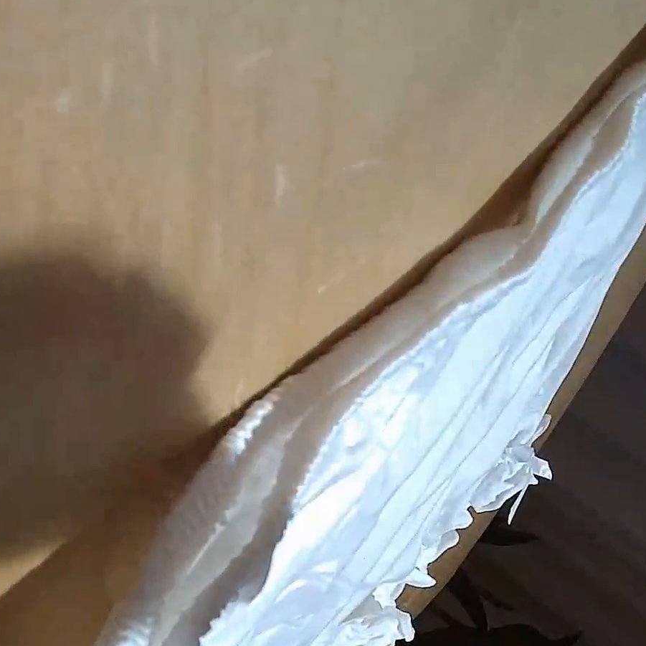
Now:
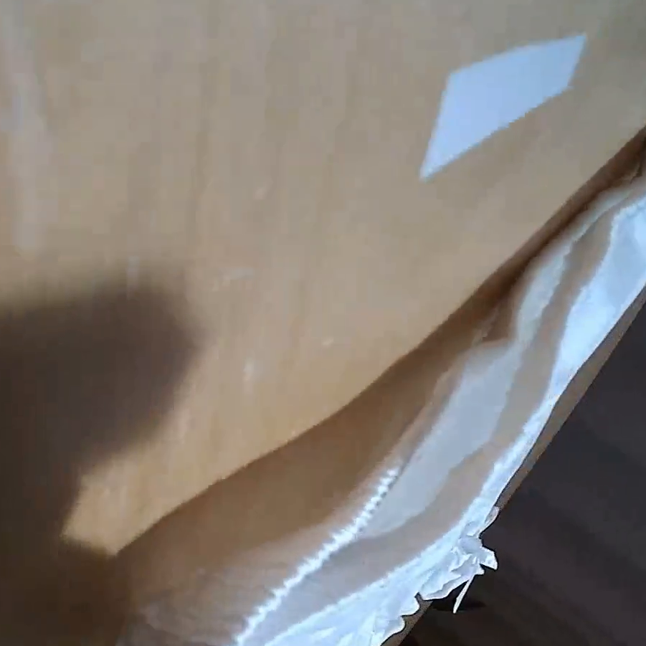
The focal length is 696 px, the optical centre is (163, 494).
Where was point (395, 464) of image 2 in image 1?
[449, 315]
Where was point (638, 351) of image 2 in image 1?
out of view
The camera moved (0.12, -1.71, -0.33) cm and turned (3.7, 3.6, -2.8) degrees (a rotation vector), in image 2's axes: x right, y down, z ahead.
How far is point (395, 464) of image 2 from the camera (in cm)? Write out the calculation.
Same point in image 1: (449, 315)
Lens distortion: too large to triangulate
Estimated depth ≈ 13.7 cm
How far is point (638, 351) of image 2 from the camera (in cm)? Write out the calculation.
Same point in image 1: out of view, so can't triangulate
Estimated depth ≈ 92.7 cm
